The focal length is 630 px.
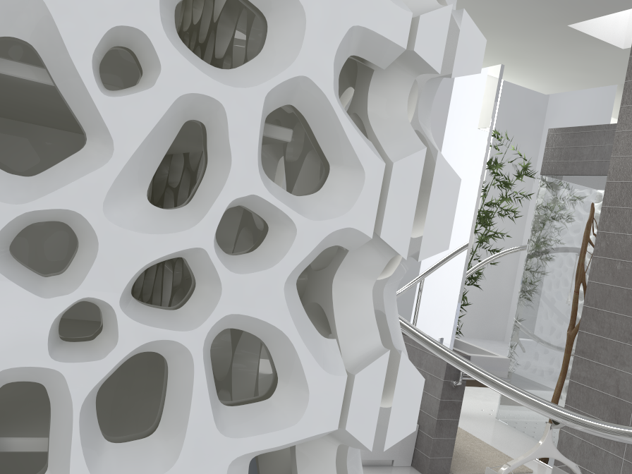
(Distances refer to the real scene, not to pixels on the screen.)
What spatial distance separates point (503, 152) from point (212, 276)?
12.3 meters

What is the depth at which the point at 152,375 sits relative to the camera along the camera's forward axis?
1.22 m

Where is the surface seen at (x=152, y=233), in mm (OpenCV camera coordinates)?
(-192, -5, 734)

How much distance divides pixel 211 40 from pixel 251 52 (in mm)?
435

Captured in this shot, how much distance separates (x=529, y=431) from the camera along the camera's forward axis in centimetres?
566

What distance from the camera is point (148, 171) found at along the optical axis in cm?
76

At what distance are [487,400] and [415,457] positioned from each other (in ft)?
11.0

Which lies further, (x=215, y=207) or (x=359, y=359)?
(x=359, y=359)

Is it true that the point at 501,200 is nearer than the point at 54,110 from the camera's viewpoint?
No

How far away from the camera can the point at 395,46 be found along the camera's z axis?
0.85 meters

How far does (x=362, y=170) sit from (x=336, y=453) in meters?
0.51

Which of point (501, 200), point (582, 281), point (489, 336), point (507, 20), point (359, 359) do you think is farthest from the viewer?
point (489, 336)

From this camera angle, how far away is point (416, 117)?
1.05 meters

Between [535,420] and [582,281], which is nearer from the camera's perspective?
[582,281]

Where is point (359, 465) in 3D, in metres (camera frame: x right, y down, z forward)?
(0.07, 0.37, 1.03)

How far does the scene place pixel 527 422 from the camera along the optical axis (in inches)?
224

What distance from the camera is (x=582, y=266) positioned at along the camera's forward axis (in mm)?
5018

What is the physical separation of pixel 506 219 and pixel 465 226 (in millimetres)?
8692

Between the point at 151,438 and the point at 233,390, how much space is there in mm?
495

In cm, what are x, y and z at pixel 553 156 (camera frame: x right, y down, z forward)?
(224, -76, 588)

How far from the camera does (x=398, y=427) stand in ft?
2.99

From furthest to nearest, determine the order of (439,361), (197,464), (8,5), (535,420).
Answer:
(535,420), (439,361), (197,464), (8,5)

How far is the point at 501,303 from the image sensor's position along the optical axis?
1269 centimetres
